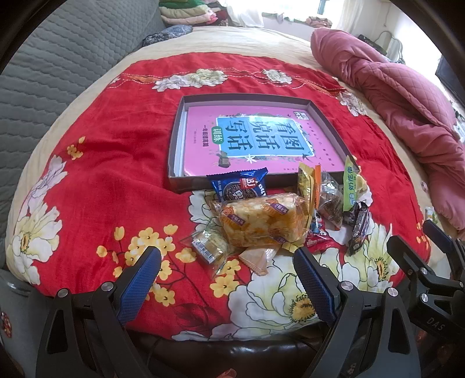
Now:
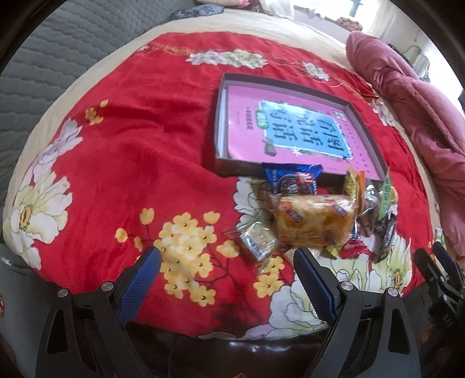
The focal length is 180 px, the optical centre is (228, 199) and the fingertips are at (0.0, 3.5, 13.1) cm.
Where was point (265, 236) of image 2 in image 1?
[214, 240]
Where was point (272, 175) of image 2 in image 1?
[217, 185]
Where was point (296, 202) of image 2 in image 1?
[237, 207]
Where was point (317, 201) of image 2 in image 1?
[259, 202]
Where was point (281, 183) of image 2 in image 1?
[226, 191]
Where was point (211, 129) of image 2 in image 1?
[167, 152]
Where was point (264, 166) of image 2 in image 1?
[210, 178]
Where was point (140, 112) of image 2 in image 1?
[112, 145]
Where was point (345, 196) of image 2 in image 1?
[292, 194]
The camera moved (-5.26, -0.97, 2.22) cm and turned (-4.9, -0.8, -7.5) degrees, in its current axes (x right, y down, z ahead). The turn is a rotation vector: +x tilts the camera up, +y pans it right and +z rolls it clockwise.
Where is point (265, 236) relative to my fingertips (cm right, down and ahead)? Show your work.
In image 1: (214, 240)
Lens distortion: small
With the camera's turn undone = (214, 240) rotated by (4.9, 0.8, 7.5) degrees = (213, 222)
Shift in x = 213 - 265 = -52 px
Pixels from centre = 213 - 228 = -15 px
Depth = (focal length * move right - pixels from centre * move ahead) / shift = (180 * (-5.26) - (-15) * 2.22) / (-52) = (-946.8 - (-33.3)) / (-52) = -913.5 / (-52) = 17.6 cm
Right of the camera = (x - centre x) * depth / focal length = (265 - 228) * 17.6 / 180 = 3.6 cm
Down from the camera = (y - centre y) * depth / focal length = (236 - 199) * 17.6 / 180 = 3.6 cm
From the fingertips = (right, down, depth) - fingertips = (3.6, 3.6, 17.6) - (0.0, 3.5, 13.1) = (3.6, 0.1, 4.5) cm
Between the fingers? no
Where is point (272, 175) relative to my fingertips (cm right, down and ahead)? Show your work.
In image 1: (217, 185)
Lens distortion: small
With the camera's turn undone = (217, 185) rotated by (4.9, 0.8, 7.5) degrees = (222, 168)
Shift in x = 222 - 272 = -50 px
Pixels from centre = 222 - 228 = -6 px
Depth = (focal length * move right - pixels from centre * move ahead) / shift = (180 * (-5.26) - (-6) * 2.22) / (-50) = (-946.8 - (-13.32)) / (-50) = -933.48 / (-50) = 18.7 cm
Right of the camera ≈ 4.7 cm
Down from the camera ≈ -2.6 cm
From the fingertips = (right, down, depth) - fingertips = (4.7, -2.6, 18.7) - (0.0, 3.5, 13.1) = (4.7, -6.1, 5.6) cm
Between the fingers? no
